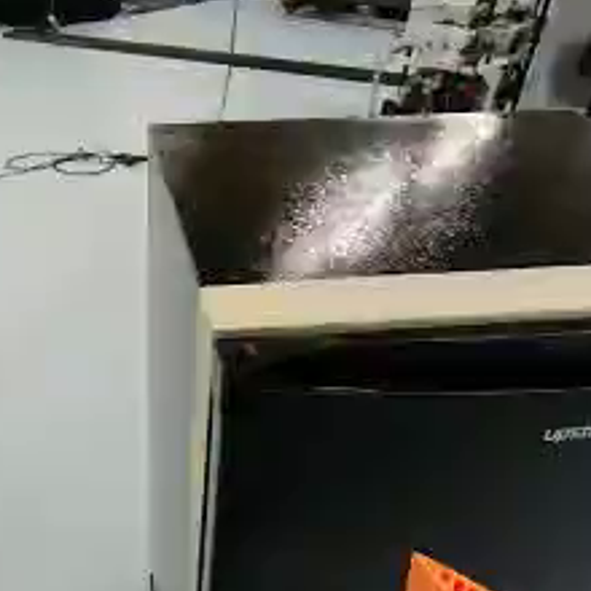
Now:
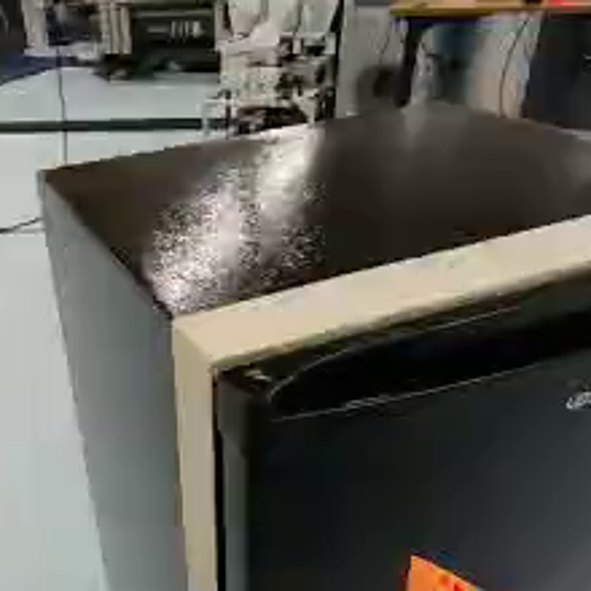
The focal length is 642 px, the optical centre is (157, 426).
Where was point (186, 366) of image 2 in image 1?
[201, 329]
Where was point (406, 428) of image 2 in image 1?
[379, 422]
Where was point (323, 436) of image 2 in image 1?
[298, 412]
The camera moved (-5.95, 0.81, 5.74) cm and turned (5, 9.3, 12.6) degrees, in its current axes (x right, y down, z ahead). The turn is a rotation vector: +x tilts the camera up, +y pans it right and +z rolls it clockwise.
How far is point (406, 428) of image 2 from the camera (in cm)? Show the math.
Match in image 1: (379, 422)
Lens distortion: small
Corrected for the turn = (379, 422) rotated by (-5, -9.3, -12.6) degrees = (268, 442)
Parallax in x = 268 − 406 = -138 px
Pixels from centre = 268 − 157 = 111 px
Depth = (focal length × move right − pixels from centre × move ahead) ÷ parallax = (642 × (-5.95) − 111 × 5.74) ÷ (-138) = (-3819.9 − 637.14) ÷ (-138) = -4457.04 ÷ (-138) = 32.3 cm
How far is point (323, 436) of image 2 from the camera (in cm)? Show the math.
Match in image 1: (298, 412)
Lens distortion: small
Corrected for the turn = (298, 412) rotated by (-5, -9.3, -12.6) degrees = (192, 449)
Parallax in x = 192 − 323 = -131 px
Pixels from centre = 192 − 157 = 35 px
Depth = (focal length × move right − pixels from centre × move ahead) ÷ parallax = (642 × (-5.95) − 35 × 5.74) ÷ (-131) = (-3819.9 − 200.9) ÷ (-131) = -4020.8 ÷ (-131) = 30.7 cm
